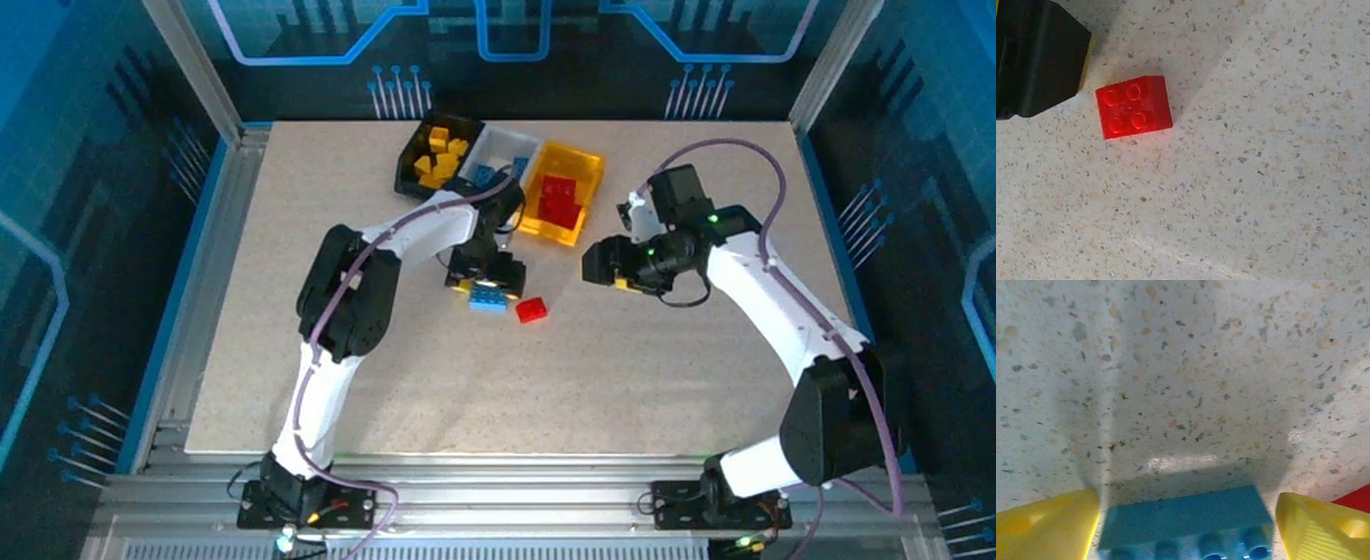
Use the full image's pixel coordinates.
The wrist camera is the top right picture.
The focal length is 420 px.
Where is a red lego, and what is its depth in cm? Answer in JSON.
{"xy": [1133, 106], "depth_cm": 24.0}
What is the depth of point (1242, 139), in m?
0.23
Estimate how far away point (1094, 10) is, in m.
0.27
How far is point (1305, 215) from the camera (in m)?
0.22
